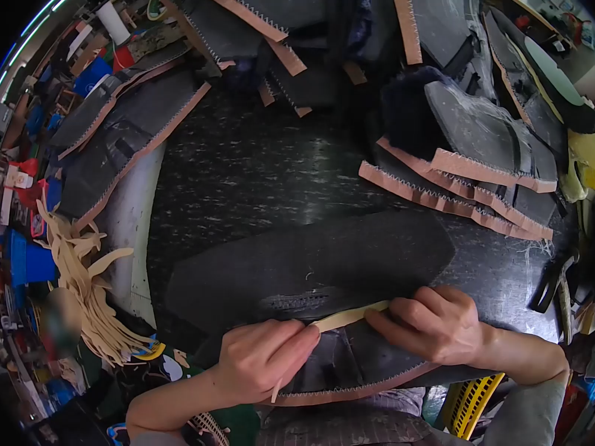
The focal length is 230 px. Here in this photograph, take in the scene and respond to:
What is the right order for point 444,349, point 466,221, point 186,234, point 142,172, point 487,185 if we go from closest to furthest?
point 444,349, point 487,185, point 466,221, point 186,234, point 142,172

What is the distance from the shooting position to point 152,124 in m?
0.265

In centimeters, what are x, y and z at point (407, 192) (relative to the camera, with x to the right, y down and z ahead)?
(11.9, -3.4, 22.8)

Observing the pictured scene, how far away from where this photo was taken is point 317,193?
24.6 cm

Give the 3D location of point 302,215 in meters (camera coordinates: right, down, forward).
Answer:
(0.006, -0.008, 0.244)

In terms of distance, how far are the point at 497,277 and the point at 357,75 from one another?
30.1cm

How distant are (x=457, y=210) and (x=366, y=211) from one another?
105 millimetres

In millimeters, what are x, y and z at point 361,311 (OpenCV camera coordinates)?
(64, 91, 216)

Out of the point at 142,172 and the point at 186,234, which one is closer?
the point at 186,234

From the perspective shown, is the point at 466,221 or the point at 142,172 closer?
the point at 466,221

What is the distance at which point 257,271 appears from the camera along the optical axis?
23.4cm

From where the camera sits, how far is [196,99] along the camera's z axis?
277 mm

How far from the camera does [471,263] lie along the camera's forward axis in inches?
8.40

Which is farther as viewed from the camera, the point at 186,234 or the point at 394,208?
the point at 186,234

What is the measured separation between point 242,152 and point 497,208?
305 millimetres

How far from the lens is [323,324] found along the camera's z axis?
0.218 meters

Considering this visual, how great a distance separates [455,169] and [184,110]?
0.340 meters

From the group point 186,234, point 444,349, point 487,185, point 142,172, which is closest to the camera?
point 444,349

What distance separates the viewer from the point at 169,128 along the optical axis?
276 millimetres

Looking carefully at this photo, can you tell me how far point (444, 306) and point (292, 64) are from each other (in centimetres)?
26.4

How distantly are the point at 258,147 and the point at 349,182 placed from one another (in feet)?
0.377

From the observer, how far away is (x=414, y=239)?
213 millimetres

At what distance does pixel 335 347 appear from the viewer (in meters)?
0.222
